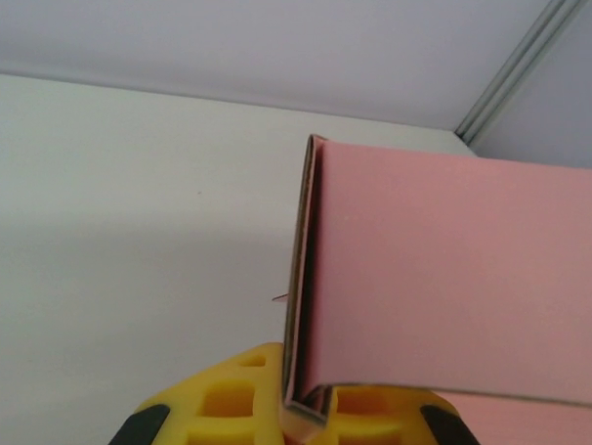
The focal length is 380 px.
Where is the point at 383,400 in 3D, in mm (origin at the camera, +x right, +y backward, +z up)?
(15, -67, -31)

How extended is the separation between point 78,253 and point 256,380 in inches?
9.52

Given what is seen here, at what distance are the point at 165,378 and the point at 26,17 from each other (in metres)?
0.38

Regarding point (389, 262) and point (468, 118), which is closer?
point (389, 262)

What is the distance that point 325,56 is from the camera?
0.53 meters

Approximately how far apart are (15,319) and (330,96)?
491 millimetres

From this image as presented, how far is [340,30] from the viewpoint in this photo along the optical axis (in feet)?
1.66

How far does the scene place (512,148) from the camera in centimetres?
70.0

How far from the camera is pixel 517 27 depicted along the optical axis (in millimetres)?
612

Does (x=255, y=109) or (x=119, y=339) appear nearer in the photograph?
(x=119, y=339)

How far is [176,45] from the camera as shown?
1.455ft

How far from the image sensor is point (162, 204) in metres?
0.33

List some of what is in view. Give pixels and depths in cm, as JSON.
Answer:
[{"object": "paper box", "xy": [454, 281], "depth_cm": 5.5}]

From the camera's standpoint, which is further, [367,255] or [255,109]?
[255,109]

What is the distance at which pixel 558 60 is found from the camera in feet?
2.05

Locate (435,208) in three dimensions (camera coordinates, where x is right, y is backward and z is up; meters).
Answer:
(0.022, -0.060, 0.002)

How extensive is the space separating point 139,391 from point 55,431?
0.04 meters

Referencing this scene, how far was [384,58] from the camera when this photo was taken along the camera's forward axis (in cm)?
56.6
